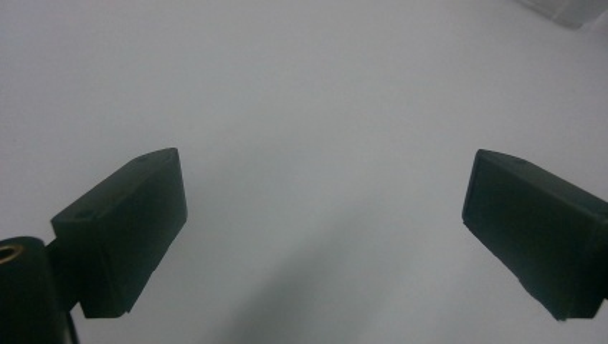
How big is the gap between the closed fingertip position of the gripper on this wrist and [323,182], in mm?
69

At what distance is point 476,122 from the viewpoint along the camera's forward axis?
23.5cm

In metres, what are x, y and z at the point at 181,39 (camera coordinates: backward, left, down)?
(-0.231, 0.091, -0.099)

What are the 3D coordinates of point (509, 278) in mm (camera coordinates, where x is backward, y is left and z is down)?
(-168, -113, 59)

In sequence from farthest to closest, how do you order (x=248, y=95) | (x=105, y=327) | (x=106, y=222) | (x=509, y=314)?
(x=248, y=95) → (x=509, y=314) → (x=105, y=327) → (x=106, y=222)

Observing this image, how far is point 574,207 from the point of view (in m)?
0.06

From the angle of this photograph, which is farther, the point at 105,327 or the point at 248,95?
the point at 248,95

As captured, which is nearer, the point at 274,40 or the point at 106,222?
the point at 106,222

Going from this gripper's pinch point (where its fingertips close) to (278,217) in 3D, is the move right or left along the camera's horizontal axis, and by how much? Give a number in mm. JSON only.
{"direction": "left", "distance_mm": 23}

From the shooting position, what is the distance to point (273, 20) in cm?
26.3

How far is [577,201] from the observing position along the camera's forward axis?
0.06 m

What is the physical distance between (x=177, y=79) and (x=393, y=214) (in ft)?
0.54

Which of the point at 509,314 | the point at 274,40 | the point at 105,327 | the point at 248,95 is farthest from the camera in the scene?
the point at 274,40

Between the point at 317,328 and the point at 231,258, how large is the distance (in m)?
0.05

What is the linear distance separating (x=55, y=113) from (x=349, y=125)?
0.581 feet

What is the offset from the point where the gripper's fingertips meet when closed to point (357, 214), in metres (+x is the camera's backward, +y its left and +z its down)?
(-0.062, -0.020, 0.017)

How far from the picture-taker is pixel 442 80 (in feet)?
0.84

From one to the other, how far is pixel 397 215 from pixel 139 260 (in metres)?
0.14

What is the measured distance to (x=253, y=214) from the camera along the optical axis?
16.3 centimetres

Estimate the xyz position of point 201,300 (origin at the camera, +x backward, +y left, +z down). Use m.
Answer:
(-0.137, 0.045, 0.057)

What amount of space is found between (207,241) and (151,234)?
0.08m

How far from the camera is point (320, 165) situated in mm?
188

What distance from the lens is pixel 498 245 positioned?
3.15 inches

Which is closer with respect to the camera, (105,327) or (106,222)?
(106,222)

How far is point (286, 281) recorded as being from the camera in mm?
148

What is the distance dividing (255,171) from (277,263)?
0.178ft

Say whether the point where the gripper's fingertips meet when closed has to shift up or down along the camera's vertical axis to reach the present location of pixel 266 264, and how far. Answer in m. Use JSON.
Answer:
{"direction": "down", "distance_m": 0.038}
